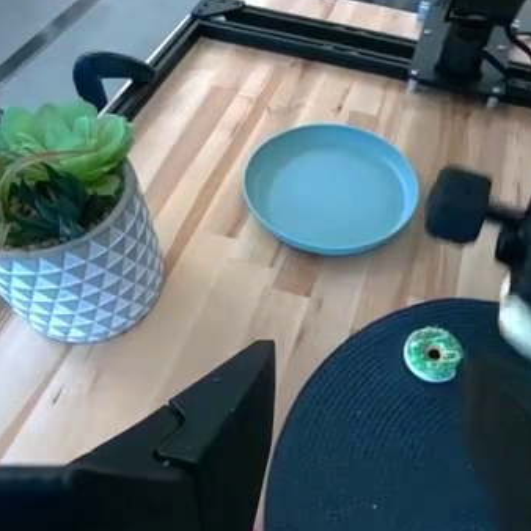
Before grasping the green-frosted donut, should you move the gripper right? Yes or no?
yes
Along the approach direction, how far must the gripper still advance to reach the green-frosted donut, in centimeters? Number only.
30.0
